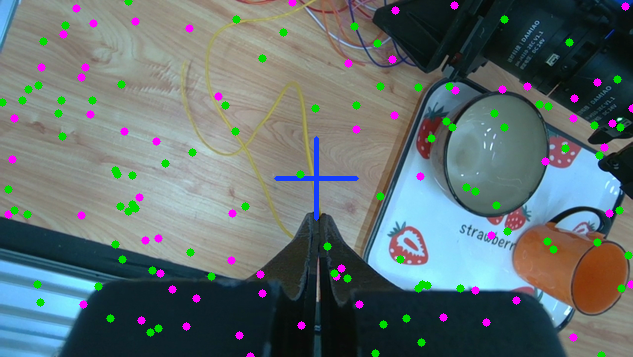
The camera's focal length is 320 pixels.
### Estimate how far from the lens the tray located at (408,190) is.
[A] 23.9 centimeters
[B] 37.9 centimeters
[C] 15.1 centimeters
B

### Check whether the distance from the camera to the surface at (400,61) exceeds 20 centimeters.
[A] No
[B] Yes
B

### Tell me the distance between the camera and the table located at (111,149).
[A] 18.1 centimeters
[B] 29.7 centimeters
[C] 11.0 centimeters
B

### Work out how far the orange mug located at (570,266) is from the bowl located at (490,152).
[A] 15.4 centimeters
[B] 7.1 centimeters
A

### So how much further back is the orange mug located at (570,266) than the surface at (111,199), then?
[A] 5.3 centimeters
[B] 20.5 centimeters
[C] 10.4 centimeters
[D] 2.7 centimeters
A

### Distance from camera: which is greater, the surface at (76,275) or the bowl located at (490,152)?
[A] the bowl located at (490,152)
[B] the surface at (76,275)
A

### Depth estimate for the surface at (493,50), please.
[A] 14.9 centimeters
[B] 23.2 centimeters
B

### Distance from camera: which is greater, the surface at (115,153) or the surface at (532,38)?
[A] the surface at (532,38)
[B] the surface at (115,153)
B

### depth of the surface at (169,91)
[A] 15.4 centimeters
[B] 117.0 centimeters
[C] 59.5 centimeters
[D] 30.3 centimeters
D

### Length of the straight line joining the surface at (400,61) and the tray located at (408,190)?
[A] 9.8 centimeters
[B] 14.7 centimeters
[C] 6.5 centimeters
B

